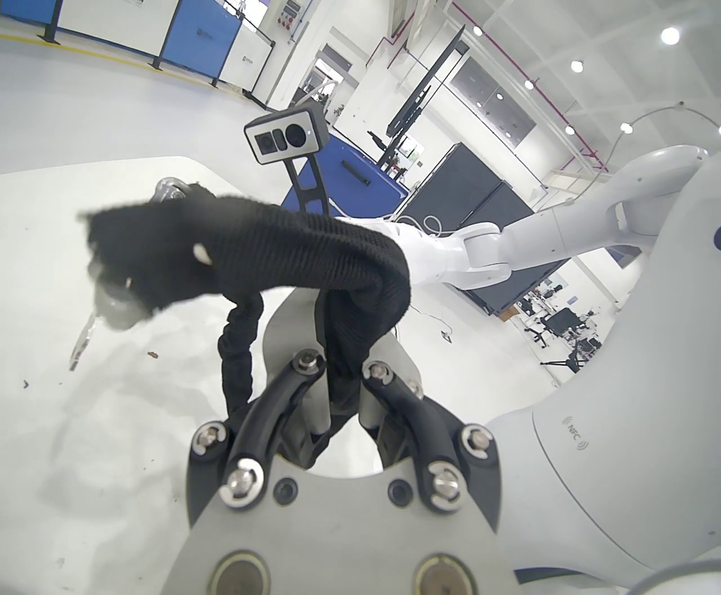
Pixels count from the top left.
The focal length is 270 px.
In terms of depth, which comes first from the camera: the spot at x=191, y=124 or the spot at x=525, y=130? Answer: The spot at x=191, y=124
whether the spot at x=509, y=101 is farther from the viewer than the spot at x=229, y=63
Return a boolean. Answer: True
Hey, which is nearer the camera, the spot at x=164, y=111 or the spot at x=592, y=304? Answer: The spot at x=164, y=111
Give me the depth of the spot at x=513, y=90. Answer: Approximately 4.87 m
